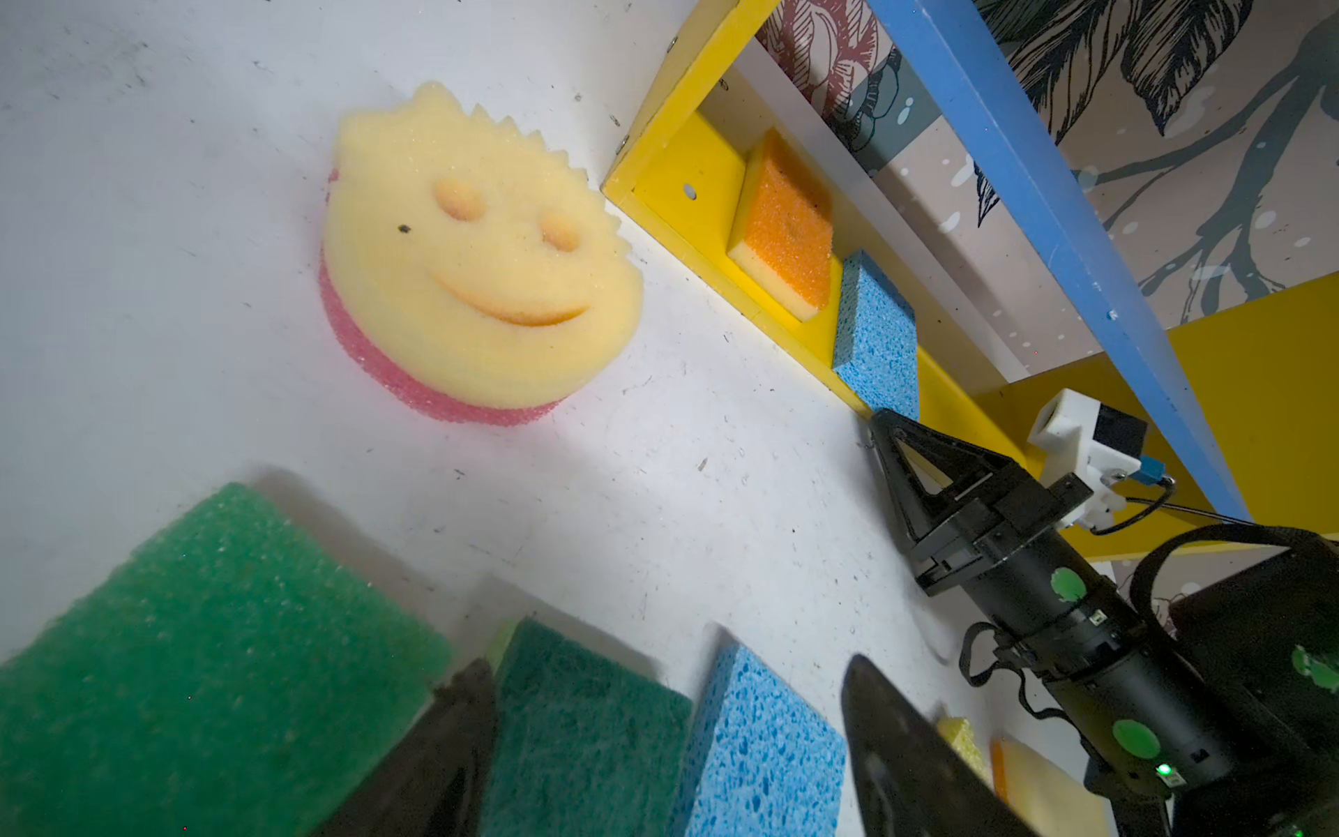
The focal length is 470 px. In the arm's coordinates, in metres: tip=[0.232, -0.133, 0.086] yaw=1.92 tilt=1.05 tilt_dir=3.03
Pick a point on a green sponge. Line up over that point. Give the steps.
Green sponge: at (579, 724)
Going straight down, the gripper lands at: (534, 668)
Gap right in the image ≈ 0.016 m
Gap up in the image ≈ -0.015 m
Image right, in the arm's axes = (cos(yaw), sin(yaw)) = (cos(1.92), sin(1.92)) = (-0.342, 0.940)
Image up, in the arm's axes = (-sin(yaw), cos(yaw)) = (-0.940, -0.342)
Move = gap right × image right + gap up × image up = 0.016 × (-0.342, 0.940) + (-0.015) × (-0.940, -0.342) = (0.009, 0.020) m
Goal = tip + move = (0.232, -0.133) + (0.009, 0.020) = (0.241, -0.113) m
Distance to move = √(0.009² + 0.020²) = 0.022 m
Lined up before moving (within 0.02 m)? 0.022 ≥ 0.02, so no
